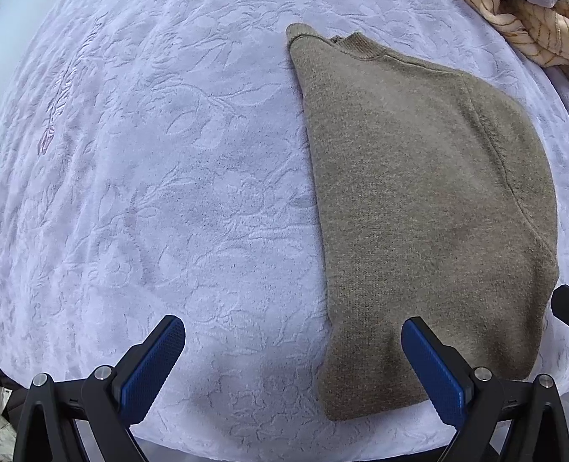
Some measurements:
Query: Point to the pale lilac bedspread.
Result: <154, 175>
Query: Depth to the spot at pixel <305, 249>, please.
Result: 22.6 cm
